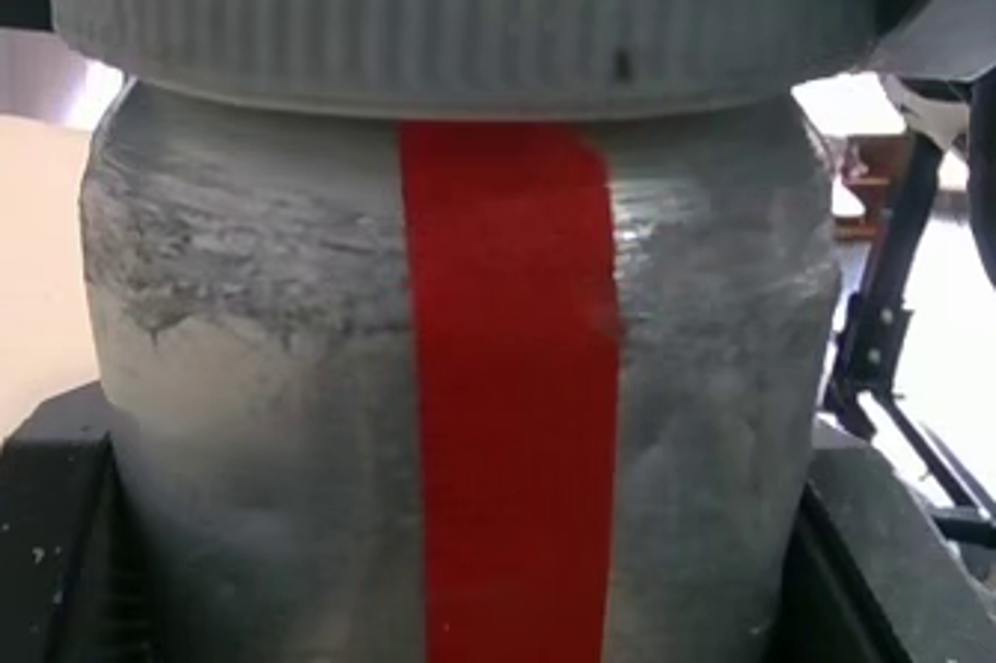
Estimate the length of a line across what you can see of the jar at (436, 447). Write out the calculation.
Physical span ≈ 4.1 cm
Opposite edges: (117, 447), (807, 447)
Span in pixels = 807 - 117 = 690 px
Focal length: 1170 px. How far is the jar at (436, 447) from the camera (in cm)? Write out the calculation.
Depth = focal length · physical span / span in pixels = 1170 · 4.1 / 690 = 7.0 cm
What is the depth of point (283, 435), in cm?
6.3
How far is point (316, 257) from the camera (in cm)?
6.0
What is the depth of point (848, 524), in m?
0.07
